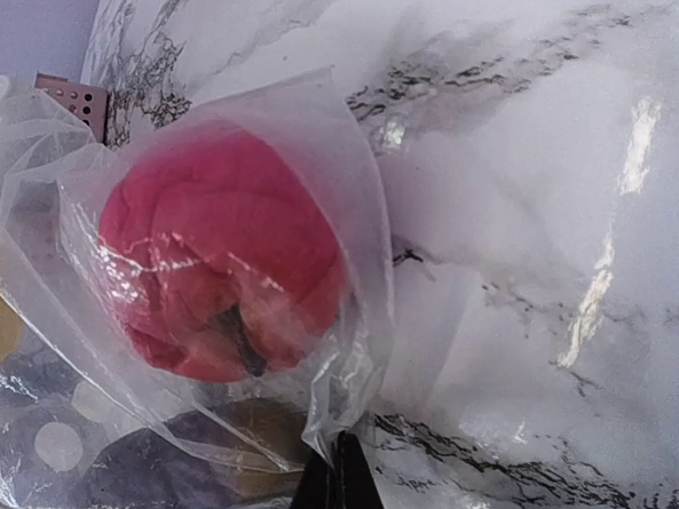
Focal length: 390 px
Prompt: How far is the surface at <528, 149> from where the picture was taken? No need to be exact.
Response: 3 in

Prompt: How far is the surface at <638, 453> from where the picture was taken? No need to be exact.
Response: 2 in

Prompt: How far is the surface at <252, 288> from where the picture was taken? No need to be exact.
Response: 3 in

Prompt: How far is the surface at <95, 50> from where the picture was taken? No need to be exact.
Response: 17 in

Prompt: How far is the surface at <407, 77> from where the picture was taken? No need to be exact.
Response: 4 in

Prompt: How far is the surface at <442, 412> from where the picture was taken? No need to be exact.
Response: 4 in

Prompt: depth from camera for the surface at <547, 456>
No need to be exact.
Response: 3 in

